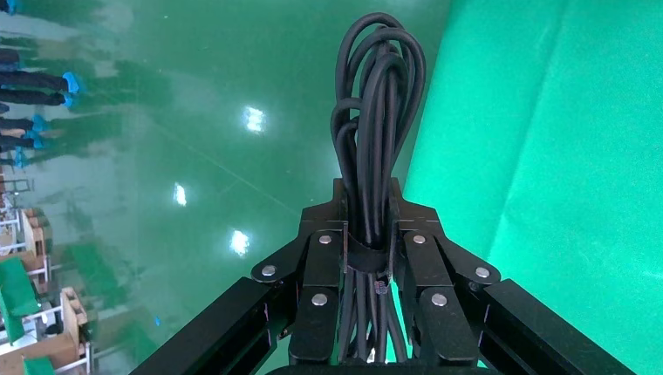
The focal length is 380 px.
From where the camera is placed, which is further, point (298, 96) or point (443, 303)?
point (298, 96)

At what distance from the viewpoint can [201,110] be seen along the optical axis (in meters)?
0.73

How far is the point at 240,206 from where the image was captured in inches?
27.23

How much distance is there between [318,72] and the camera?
51.1cm

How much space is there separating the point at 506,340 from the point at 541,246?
1.006 ft

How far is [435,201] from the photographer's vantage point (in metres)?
0.43

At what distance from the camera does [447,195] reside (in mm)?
415

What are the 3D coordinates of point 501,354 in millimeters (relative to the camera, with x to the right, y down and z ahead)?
(44, 44, 97)

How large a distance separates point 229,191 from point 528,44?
539mm

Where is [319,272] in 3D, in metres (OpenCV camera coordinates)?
(-0.003, 0.024, 0.107)

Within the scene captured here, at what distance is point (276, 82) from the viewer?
0.57m

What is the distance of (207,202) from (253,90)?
27.4 cm

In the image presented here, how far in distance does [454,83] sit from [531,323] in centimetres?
34.2

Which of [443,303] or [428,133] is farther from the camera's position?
[428,133]

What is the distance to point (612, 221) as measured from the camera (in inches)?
12.37

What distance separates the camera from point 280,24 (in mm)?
545

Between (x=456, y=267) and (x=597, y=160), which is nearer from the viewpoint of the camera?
(x=456, y=267)
